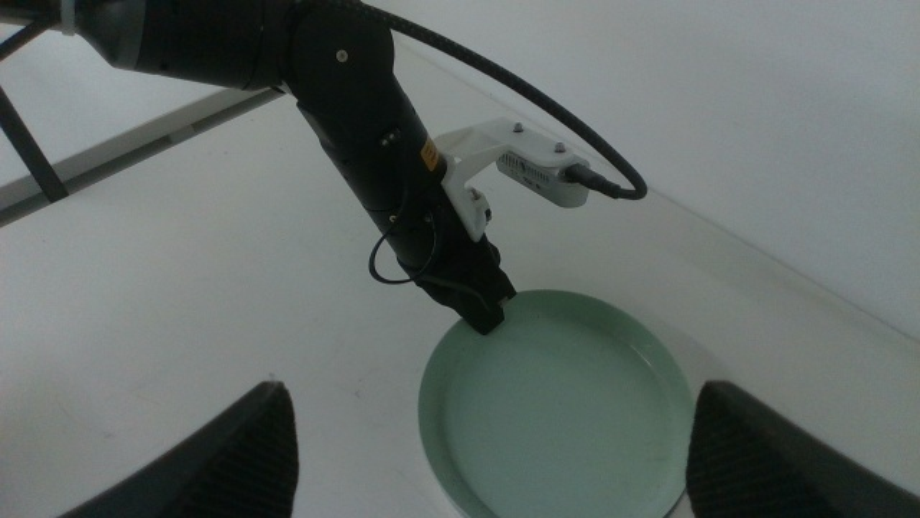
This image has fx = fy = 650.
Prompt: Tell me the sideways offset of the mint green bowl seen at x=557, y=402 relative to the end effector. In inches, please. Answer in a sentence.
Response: Measured left/right from the fingertips, the mint green bowl seen at x=557, y=402 sits 2.7 in right.

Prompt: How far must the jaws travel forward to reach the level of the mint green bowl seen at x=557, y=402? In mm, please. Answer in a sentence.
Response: Only counting the approach direction, the mint green bowl seen at x=557, y=402 is forward of the fingertip plane by 326 mm.

